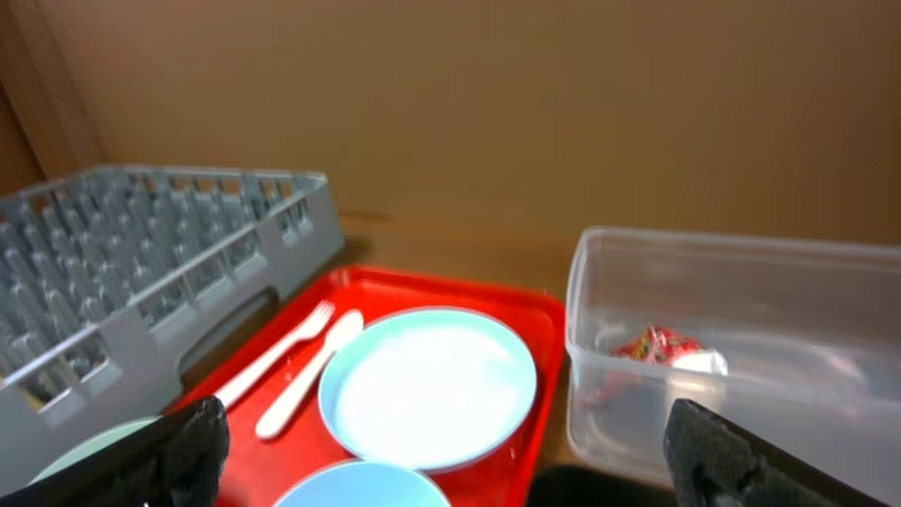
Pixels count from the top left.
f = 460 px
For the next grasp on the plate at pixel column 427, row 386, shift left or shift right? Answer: Left.
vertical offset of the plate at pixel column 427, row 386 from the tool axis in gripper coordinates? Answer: 0.202 metres down.
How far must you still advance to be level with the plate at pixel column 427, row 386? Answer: 0.243 metres.
